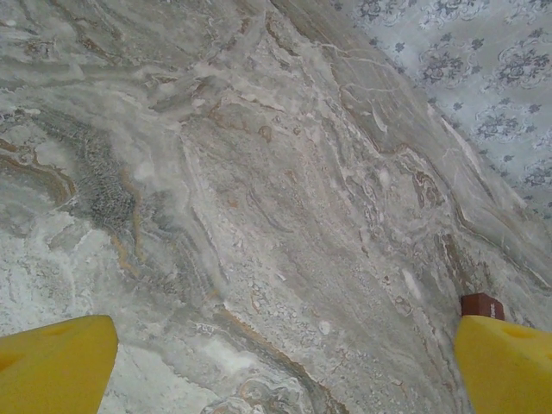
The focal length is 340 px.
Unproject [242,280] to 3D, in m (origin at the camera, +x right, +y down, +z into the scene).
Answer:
(-0.027, 0.052, 0.242)

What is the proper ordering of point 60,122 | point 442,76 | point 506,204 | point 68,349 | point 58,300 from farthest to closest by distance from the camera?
1. point 506,204
2. point 442,76
3. point 60,122
4. point 58,300
5. point 68,349

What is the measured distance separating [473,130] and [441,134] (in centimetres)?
7.2

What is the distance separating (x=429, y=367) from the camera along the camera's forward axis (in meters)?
0.307

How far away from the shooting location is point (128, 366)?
192mm

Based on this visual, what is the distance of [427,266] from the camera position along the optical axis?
349 mm

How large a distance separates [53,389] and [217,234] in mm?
176

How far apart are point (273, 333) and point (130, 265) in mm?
109

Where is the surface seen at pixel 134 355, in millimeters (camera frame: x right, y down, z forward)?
(-84, 86, 195)

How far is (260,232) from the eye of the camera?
0.262m

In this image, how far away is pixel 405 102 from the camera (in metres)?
0.422

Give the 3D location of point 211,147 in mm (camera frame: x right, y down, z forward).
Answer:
(-53, -47, 263)

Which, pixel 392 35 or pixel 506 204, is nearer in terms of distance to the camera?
pixel 392 35

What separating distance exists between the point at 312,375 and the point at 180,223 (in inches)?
5.74

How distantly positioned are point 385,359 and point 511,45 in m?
0.369

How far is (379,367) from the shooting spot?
0.918 ft

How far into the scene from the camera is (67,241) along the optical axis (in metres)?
0.195

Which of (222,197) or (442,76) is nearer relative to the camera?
(222,197)

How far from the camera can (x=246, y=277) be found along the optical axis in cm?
24.5

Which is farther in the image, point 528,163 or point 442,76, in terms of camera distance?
point 528,163

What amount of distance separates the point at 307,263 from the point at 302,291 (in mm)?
23

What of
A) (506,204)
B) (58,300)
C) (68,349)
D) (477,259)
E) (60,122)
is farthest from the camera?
(506,204)

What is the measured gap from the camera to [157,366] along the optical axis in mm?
199
